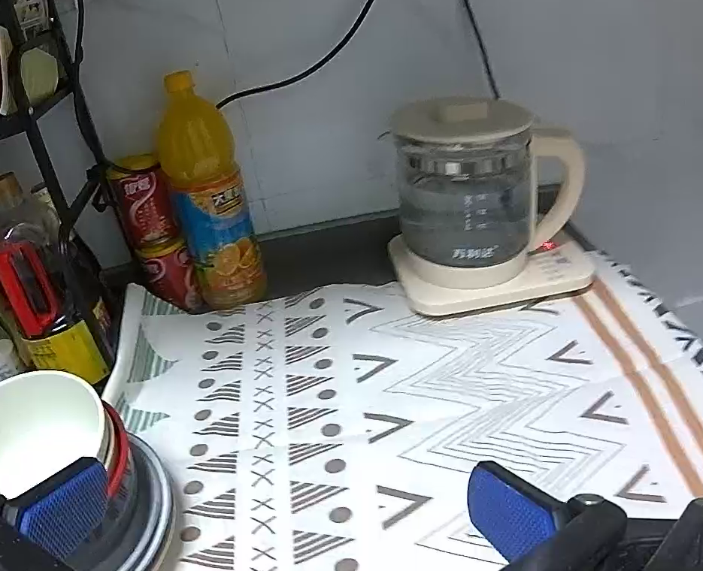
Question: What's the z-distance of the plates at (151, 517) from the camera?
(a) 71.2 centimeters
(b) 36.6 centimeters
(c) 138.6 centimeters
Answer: b

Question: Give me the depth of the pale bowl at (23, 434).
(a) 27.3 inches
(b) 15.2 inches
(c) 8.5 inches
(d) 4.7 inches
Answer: b

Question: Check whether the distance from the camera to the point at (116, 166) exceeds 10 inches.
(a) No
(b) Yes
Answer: b

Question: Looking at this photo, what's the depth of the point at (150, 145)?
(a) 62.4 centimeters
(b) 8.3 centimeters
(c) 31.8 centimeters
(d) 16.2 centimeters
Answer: a

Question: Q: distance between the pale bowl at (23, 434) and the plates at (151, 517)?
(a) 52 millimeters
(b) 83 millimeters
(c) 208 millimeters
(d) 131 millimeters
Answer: d

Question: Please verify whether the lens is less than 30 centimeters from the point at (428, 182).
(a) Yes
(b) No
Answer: b

